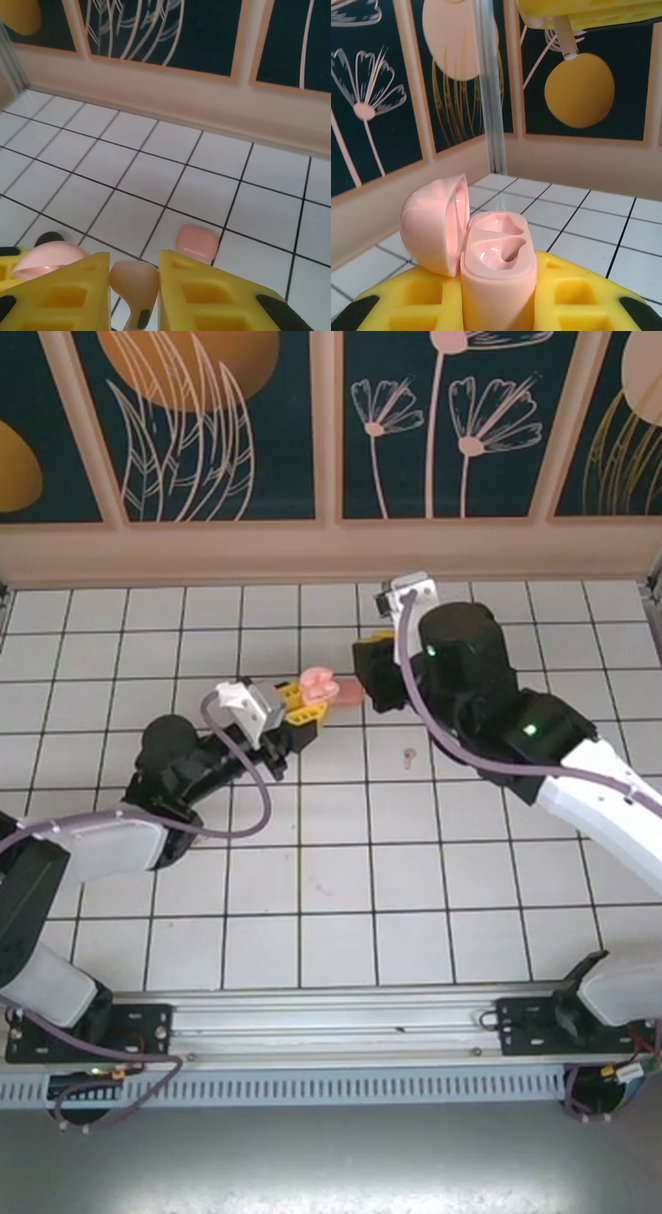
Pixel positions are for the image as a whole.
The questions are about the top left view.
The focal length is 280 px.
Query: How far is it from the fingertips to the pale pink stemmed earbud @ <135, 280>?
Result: 0.005 m
